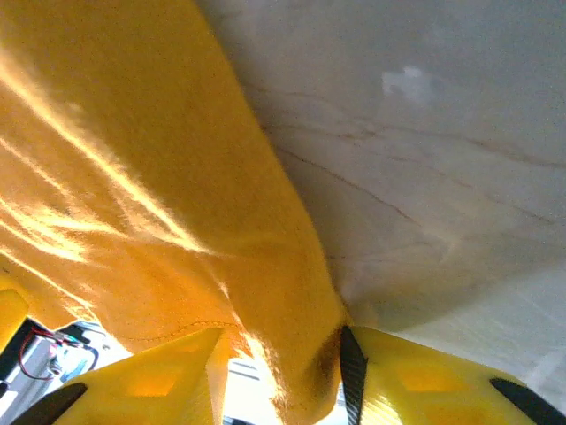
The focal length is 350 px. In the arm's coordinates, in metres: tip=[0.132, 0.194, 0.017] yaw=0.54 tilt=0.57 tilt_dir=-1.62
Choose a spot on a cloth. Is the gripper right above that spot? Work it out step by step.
Cloth: at (301, 355)
Where the gripper would land: (284, 344)
Error right in the picture ≈ 0.005 m
Error up in the picture ≈ 0.006 m (measured in the arm's xy plane; from this camera angle, the point appears below the landing spot)
Picture right, in the arm's axes = (cos(yaw), sin(yaw)) = (cos(0.54), sin(0.54)) = (0.858, 0.514)
Picture up, in the arm's axes = (-sin(yaw), cos(yaw)) = (-0.514, 0.858)
Move = error right * picture right + error up * picture up = 0.005 * (0.858, 0.514) + 0.006 * (-0.514, 0.858) = (0.001, 0.008) m
Target = tip + move = (0.132, 0.194) + (0.001, 0.008) = (0.133, 0.202) m
Length of the move = sqrt(0.001^2 + 0.008^2) = 0.008 m
Lined up (within 0.02 m)? 0.008 < 0.02, so yes
